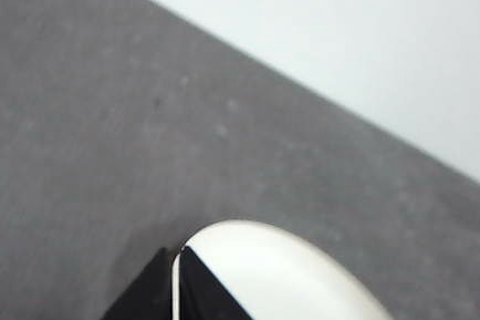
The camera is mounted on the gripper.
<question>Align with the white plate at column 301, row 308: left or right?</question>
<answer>right</answer>
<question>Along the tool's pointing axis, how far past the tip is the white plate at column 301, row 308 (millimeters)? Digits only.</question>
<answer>194</answer>
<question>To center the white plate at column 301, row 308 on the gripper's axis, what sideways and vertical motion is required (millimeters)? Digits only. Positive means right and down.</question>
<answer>(89, 170)</answer>
